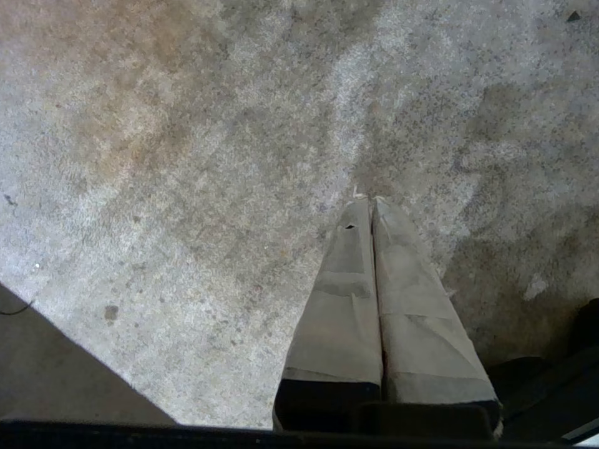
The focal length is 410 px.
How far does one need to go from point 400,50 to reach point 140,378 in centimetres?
54.8

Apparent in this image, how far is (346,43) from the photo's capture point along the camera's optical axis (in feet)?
1.529

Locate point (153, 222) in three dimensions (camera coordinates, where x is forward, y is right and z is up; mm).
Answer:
(530, -186, 2)

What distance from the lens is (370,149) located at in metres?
0.486

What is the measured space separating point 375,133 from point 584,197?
10.64 inches

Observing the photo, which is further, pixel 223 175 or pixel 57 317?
pixel 57 317

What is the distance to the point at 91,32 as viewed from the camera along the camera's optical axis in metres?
0.496

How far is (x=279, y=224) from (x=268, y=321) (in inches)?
5.21

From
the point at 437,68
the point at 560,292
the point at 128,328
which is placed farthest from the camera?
the point at 128,328

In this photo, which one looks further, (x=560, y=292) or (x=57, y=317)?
(x=57, y=317)

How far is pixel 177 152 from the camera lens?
1.674 feet

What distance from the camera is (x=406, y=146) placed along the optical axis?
480mm

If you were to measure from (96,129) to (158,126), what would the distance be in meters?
0.079

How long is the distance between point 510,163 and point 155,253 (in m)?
0.461

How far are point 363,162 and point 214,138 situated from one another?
18.5cm

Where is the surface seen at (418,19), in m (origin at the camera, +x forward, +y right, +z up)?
(0.452, 0.137, 0.235)

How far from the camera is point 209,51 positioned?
1.590 ft

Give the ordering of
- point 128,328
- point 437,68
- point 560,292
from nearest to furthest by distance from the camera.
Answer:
1. point 437,68
2. point 560,292
3. point 128,328

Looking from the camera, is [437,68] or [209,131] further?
[209,131]

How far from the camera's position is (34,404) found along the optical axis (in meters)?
0.598

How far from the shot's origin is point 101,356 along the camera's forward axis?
0.573m

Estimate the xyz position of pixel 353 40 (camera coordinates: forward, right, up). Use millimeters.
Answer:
(464, 63, 214)

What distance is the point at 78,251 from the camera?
549 mm
